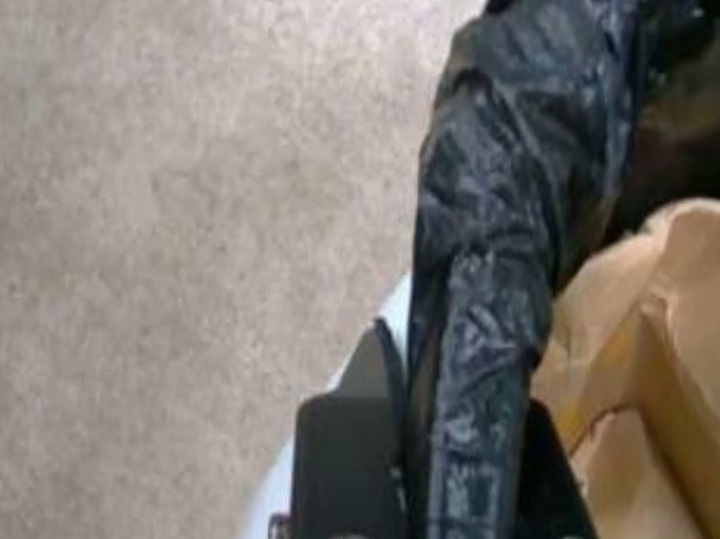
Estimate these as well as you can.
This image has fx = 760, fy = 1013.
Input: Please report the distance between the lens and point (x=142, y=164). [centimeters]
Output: 55.8 centimeters.
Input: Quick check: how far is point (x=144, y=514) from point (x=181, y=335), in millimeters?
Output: 100 millimeters.
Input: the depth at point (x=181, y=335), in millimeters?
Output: 505 millimeters.
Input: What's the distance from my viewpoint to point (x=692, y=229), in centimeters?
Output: 15.7 centimeters.
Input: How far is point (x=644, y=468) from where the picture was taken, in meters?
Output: 0.181 meters.
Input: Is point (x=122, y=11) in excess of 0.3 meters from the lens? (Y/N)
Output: Y.
